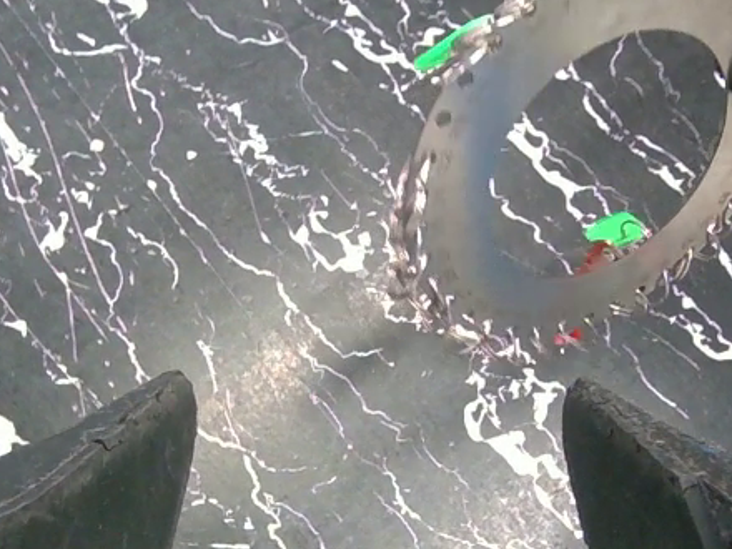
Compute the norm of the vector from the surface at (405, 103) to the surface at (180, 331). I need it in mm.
183

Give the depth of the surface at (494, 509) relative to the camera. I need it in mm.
360

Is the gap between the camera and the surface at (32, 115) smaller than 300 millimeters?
no

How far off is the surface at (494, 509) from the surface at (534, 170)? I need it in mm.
194

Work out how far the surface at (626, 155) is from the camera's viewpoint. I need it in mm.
437

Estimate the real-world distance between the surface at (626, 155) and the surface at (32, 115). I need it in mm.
338

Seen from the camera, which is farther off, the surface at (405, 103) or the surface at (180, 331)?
surface at (405, 103)

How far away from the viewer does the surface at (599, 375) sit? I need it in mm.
392

